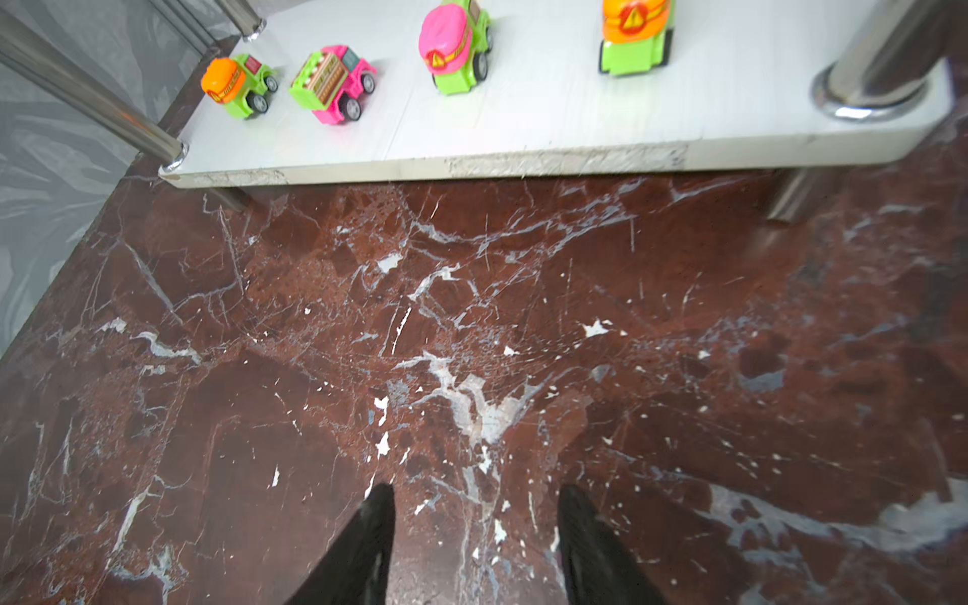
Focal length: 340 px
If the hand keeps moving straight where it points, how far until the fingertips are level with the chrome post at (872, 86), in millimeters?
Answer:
Roughly 71 millimeters ahead of the tips.
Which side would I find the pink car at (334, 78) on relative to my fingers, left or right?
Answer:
For the pink car at (334, 78), it's left.
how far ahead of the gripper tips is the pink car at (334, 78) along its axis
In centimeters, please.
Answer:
Approx. 19.0 centimeters.
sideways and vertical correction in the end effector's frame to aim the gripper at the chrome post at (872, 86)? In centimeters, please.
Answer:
Go 13.7 centimeters right and 9.7 centimeters up.
